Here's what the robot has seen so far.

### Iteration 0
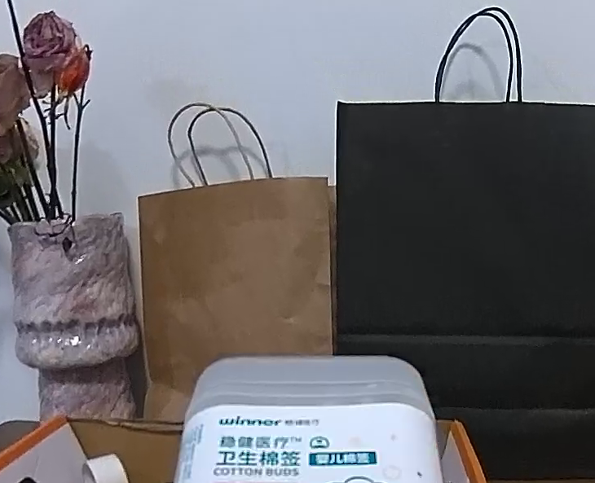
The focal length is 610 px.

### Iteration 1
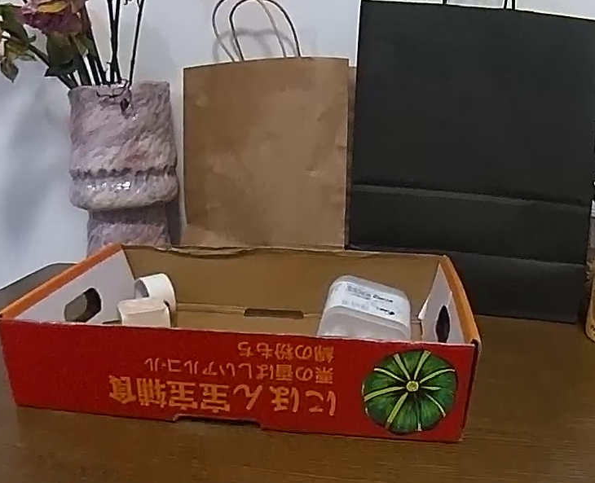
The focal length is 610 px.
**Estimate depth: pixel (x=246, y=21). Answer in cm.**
72.9 centimeters.

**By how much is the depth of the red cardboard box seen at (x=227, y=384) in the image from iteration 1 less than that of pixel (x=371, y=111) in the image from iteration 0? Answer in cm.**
13.6 centimeters.

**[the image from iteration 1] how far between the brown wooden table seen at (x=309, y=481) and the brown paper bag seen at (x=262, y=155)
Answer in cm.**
43.7 centimeters.

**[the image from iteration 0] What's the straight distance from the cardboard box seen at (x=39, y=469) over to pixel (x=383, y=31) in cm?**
52.1 centimeters.

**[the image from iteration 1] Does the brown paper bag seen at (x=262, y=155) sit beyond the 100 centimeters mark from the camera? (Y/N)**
N.

